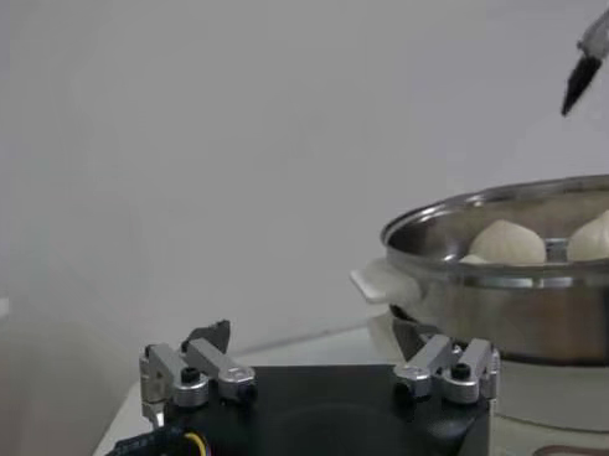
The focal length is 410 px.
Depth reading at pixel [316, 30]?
about 62.4cm
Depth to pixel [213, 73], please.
about 62.6cm
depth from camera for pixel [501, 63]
about 65.4cm
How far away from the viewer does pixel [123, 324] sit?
about 68.7cm
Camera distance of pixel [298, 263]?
about 69.3cm
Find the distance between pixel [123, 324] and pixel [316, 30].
about 57.6cm
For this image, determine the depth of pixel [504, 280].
about 27.6cm
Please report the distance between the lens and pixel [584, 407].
about 28.0cm
